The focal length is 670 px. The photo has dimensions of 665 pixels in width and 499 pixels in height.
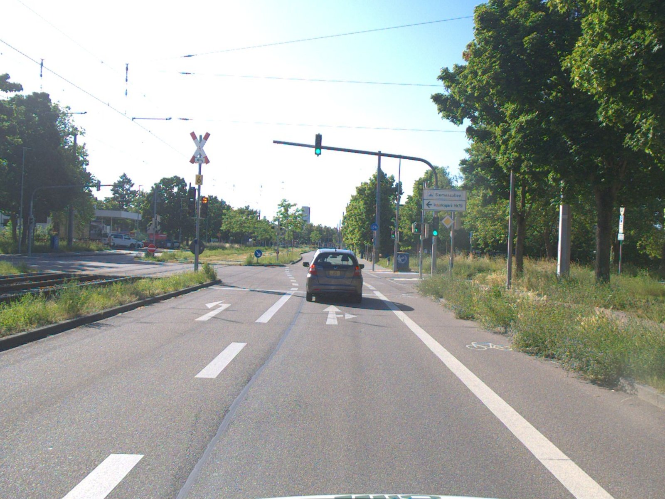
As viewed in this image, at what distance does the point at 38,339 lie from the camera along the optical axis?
34.9ft

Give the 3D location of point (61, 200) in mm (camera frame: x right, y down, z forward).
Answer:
(-24529, -4258, 61529)

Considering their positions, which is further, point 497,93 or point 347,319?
point 497,93

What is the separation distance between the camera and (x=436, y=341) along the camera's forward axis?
11.6 m

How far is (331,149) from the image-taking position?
28.4 meters

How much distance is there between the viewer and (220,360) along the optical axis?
9.22 metres

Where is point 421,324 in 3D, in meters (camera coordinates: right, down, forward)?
(1.92, 1.53, 14.37)

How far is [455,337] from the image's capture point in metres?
12.3

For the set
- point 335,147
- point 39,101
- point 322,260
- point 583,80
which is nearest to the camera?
point 583,80

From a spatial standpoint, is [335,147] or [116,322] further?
[335,147]

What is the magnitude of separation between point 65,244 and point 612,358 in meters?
79.4

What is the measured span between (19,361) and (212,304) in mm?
9039

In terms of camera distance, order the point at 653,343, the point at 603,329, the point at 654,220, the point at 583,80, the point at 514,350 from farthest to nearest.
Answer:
the point at 654,220, the point at 583,80, the point at 514,350, the point at 603,329, the point at 653,343

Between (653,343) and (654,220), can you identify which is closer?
(653,343)

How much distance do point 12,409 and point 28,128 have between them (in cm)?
6030

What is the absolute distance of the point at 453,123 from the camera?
30567 millimetres

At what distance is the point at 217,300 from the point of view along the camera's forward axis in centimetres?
1915

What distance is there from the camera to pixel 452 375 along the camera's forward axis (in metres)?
8.38

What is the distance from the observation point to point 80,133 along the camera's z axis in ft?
242

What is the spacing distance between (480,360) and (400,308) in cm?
862

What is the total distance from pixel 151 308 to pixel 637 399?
11.5 meters

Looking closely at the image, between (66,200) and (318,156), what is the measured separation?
41.2m

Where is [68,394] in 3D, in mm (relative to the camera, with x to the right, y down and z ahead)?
(-2713, 1415, 6996)
